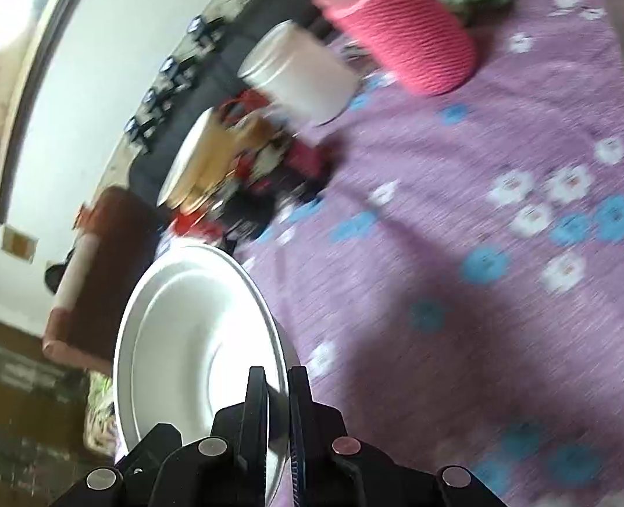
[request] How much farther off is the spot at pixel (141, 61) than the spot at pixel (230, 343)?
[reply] 1.16 metres
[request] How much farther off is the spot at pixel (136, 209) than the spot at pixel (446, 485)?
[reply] 1.70 metres
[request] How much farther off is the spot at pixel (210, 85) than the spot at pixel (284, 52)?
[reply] 0.95 metres
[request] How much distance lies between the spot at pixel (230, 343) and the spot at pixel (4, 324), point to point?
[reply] 3.64 metres
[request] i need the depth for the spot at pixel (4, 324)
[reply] 2.40 metres
